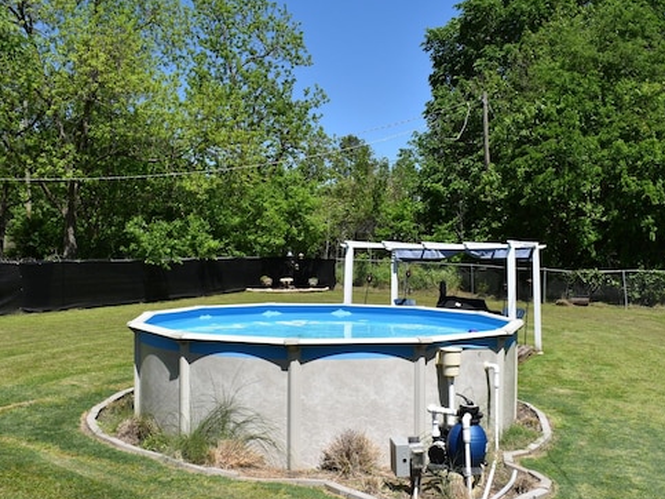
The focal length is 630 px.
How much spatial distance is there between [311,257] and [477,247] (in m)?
21.3

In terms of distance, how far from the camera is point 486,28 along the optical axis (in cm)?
3794

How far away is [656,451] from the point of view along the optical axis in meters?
7.04

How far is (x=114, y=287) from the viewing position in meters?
22.4

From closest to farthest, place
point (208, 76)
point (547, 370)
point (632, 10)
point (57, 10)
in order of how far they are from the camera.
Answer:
point (547, 370) < point (57, 10) < point (632, 10) < point (208, 76)

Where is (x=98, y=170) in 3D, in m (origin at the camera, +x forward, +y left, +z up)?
(25.93, 9.58, 3.24)

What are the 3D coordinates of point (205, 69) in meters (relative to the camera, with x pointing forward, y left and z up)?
(38.99, 7.80, 11.05)

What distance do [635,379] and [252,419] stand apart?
7803 millimetres

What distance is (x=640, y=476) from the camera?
20.4ft

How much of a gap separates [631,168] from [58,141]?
22264 mm

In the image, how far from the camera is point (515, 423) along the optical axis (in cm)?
778

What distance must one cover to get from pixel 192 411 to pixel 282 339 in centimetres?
131

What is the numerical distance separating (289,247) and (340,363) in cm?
2660

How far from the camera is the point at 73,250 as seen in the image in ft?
86.5

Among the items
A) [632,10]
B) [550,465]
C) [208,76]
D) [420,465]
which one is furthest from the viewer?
[208,76]

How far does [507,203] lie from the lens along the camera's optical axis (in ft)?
90.8

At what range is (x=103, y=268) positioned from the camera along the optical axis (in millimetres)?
22172

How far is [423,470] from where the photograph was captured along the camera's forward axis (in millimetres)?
5613

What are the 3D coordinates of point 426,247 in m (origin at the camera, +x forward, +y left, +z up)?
(13.54, -2.02, 0.04)

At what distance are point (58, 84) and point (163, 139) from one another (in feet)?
14.9

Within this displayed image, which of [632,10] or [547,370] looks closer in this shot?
[547,370]

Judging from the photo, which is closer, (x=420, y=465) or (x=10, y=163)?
(x=420, y=465)

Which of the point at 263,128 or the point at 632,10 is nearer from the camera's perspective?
the point at 632,10
